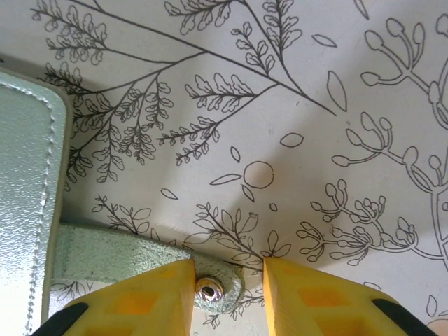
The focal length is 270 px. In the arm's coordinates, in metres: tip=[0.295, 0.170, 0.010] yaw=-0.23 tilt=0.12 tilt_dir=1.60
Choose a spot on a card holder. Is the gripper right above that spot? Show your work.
Card holder: at (27, 196)
Spot straight below the gripper: (229, 272)
Gap right in the picture ~ -0.057 m
Gap up in the picture ~ 0.032 m
Picture right, in the arm's axes = (cos(yaw), sin(yaw)) = (cos(-0.23), sin(-0.23)) = (0.974, -0.228)
Picture up, in the arm's axes = (-sin(yaw), cos(yaw)) = (0.228, 0.974)
Move = gap right * picture right + gap up * picture up = -0.057 * (0.974, -0.228) + 0.032 * (0.228, 0.974) = (-0.048, 0.044) m
Goal = tip + move = (0.295, 0.170) + (-0.048, 0.044) = (0.247, 0.214) m
Length of the move = sqrt((-0.048)**2 + 0.044**2) = 0.065 m
Lined up (within 0.02 m)? 0.065 >= 0.02, so no
